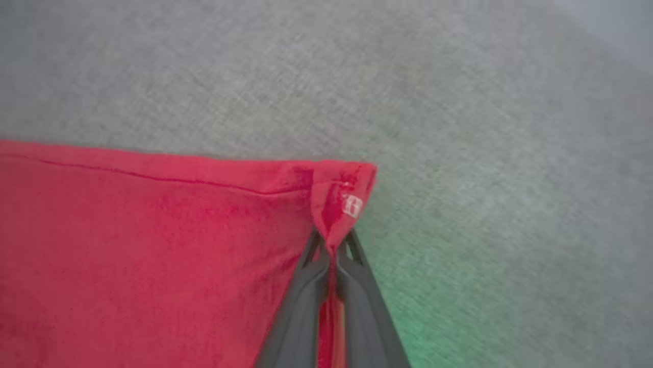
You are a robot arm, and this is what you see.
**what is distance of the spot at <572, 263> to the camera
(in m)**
0.134 meters

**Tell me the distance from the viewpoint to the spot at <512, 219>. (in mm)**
134 millimeters

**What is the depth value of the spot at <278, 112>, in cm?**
13.3 centimeters

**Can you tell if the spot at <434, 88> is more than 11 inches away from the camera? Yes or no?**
No

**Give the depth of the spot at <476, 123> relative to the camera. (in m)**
0.139 meters

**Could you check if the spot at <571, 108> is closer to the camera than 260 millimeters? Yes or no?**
Yes

